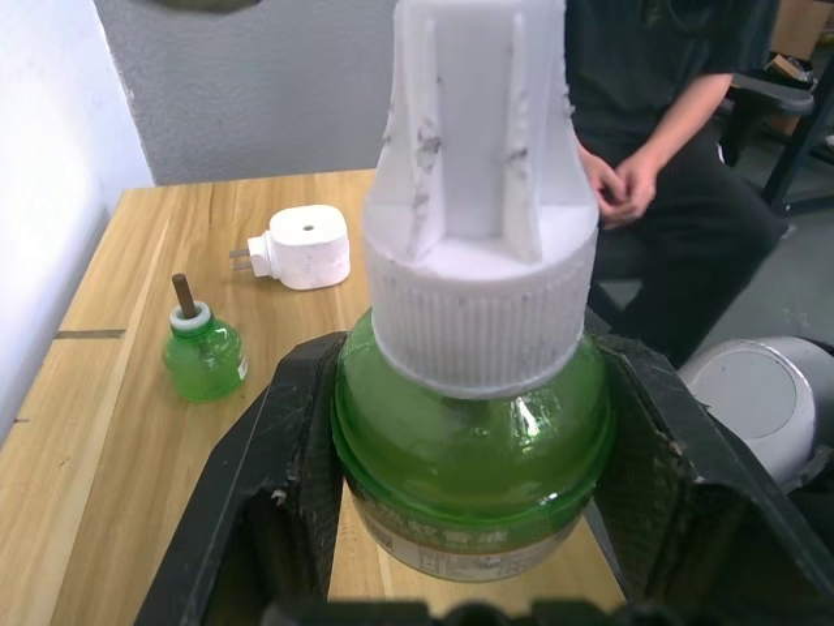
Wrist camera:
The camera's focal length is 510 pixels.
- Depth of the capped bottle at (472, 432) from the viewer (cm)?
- It's about 6.3 centimetres away.
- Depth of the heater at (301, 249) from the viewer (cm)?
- It's about 34.3 centimetres away.
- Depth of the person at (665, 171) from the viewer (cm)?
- It's about 89.5 centimetres away.
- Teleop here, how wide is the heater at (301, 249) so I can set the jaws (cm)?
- Probably around 5.9 centimetres.
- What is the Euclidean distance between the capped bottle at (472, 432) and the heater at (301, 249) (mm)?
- Approximately 297 millimetres.
